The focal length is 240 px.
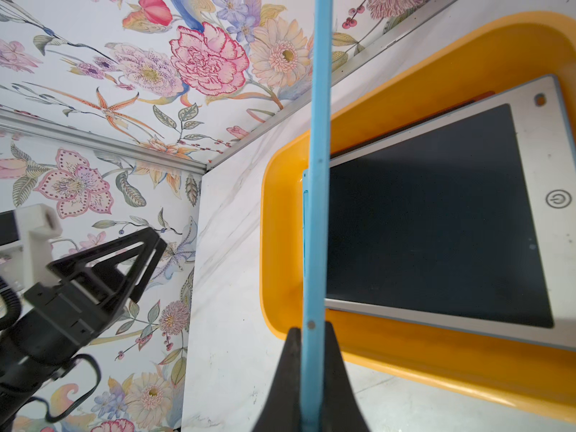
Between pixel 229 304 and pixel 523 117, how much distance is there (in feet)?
1.88

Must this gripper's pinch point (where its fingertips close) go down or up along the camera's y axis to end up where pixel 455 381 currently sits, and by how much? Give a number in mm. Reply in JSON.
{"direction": "down", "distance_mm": 58}

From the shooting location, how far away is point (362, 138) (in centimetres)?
30.6

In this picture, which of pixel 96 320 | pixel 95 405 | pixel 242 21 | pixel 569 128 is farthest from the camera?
pixel 95 405

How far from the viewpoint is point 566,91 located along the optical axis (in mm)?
169

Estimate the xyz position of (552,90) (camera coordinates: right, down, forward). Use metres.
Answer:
(0.205, -0.090, 0.171)

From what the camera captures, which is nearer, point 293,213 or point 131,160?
point 293,213

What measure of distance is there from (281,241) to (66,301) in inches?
9.48

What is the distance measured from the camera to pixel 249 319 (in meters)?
0.50

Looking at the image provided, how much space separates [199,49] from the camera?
0.39 meters

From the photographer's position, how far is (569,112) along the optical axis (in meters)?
0.17

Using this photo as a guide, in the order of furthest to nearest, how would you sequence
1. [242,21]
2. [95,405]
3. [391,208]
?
[95,405] > [242,21] > [391,208]

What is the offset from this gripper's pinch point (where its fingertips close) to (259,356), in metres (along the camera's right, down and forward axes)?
(-0.058, 0.194, 0.363)

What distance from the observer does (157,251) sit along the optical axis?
334 mm

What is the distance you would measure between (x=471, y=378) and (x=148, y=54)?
0.56 m

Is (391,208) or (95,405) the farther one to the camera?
(95,405)

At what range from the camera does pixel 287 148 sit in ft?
1.16

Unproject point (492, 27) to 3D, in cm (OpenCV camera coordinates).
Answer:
(15.6, -13.4, 17.0)

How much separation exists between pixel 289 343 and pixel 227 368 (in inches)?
21.50

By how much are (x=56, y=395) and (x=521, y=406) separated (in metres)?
0.86

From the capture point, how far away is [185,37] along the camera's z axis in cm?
37.5

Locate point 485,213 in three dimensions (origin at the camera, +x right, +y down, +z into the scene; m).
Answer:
(0.169, -0.002, 0.195)

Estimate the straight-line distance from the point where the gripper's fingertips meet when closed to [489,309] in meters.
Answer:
0.19

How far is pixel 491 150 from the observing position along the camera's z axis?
0.644 feet

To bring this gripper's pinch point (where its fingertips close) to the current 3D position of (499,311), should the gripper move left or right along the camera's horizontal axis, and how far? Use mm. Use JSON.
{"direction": "right", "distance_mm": 164}

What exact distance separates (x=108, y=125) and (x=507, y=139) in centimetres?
78.7

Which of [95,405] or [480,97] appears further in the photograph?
[95,405]
